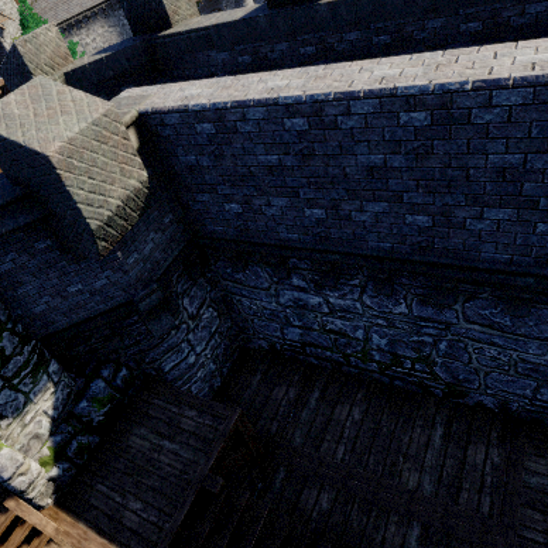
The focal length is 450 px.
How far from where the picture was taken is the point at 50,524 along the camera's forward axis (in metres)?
7.35

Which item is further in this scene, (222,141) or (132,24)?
(132,24)

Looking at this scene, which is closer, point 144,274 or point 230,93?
point 230,93

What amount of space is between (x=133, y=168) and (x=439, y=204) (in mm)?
4269

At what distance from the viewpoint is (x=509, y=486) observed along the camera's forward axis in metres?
8.57

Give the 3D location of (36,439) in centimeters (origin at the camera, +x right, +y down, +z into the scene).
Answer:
(-426, 295, 765)

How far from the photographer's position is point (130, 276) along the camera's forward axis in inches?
293

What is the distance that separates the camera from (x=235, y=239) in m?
8.24

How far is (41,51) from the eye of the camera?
1022 centimetres

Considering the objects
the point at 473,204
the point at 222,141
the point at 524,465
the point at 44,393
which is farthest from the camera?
the point at 524,465

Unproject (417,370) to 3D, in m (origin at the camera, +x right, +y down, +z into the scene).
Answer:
(2.87, 1.98, 9.70)

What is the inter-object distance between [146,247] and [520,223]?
552 centimetres

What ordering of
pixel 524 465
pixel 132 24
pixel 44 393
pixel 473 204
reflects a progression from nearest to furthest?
pixel 473 204 < pixel 44 393 < pixel 524 465 < pixel 132 24

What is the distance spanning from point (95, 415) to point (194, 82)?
6.36 m

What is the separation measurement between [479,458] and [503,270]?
14.6 feet

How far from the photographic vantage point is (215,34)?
9980 millimetres

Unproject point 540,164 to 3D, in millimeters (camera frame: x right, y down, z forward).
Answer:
(2857, -1200, 5273)

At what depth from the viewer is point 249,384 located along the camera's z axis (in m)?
11.3

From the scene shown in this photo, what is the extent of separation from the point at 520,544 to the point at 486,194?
5942 millimetres

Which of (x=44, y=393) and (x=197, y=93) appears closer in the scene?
(x=197, y=93)

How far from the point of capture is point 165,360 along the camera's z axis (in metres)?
9.63

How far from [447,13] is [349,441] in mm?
8278

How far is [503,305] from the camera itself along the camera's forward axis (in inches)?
298
